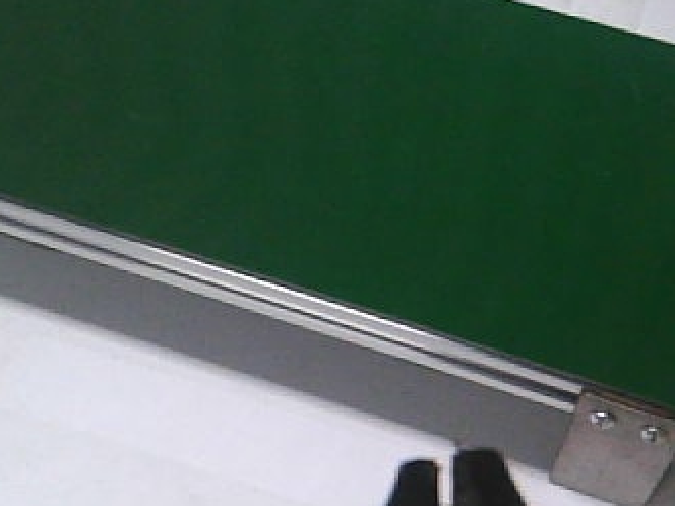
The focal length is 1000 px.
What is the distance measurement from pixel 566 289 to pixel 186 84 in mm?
151

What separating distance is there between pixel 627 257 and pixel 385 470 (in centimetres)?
11.3

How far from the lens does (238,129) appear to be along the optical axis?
34.7 cm

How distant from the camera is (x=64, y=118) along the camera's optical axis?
35.1 centimetres

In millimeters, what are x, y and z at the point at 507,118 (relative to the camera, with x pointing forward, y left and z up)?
(348, -59, 47)

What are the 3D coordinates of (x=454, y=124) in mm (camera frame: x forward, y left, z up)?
(346, -41, 45)

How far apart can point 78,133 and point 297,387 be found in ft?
0.382

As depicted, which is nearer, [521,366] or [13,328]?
[521,366]

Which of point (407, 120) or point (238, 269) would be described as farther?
point (407, 120)

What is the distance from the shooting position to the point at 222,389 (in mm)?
371

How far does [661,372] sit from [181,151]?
0.172 m

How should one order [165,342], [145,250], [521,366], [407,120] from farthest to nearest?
[165,342] > [407,120] > [145,250] > [521,366]

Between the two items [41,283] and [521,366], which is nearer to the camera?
[521,366]

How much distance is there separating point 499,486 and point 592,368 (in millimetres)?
200

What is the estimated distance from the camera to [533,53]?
364 millimetres

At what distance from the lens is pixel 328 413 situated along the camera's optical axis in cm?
36.4

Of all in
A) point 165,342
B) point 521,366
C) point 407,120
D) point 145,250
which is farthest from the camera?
point 165,342

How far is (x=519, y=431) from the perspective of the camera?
1.172ft

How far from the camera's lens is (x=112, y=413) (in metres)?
0.367

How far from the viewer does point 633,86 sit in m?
0.355

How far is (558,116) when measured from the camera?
13.69 inches

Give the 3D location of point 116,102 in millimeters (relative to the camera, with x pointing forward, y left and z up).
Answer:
(355, 75, 52)

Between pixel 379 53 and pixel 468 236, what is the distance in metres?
0.086
